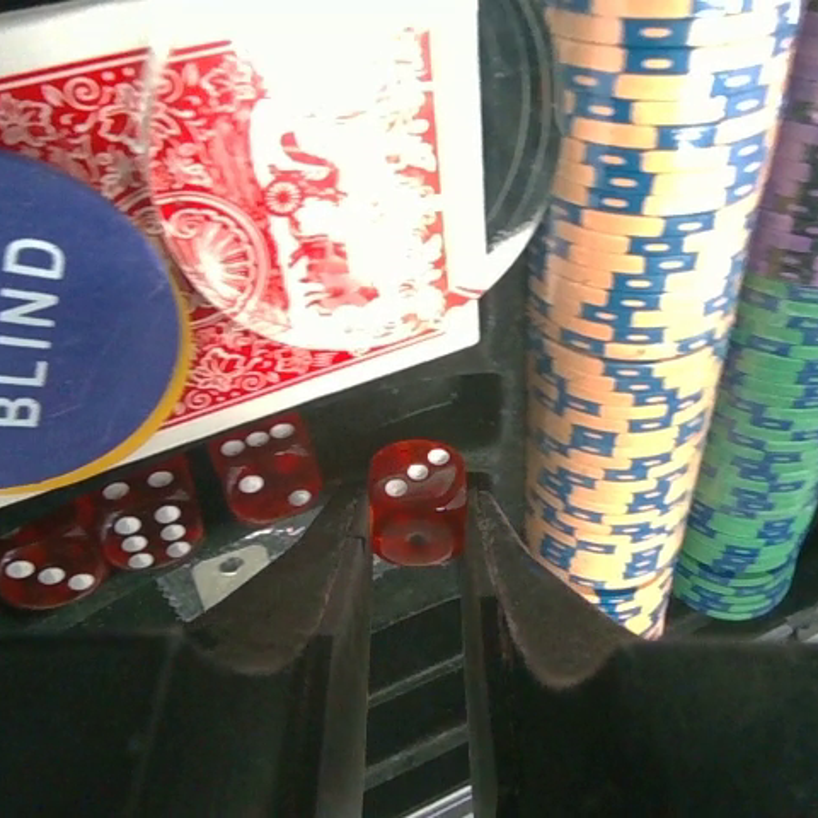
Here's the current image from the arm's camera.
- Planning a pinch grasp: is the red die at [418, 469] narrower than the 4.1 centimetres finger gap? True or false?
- True.
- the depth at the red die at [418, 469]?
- It's roughly 14.0 centimetres from the lens.
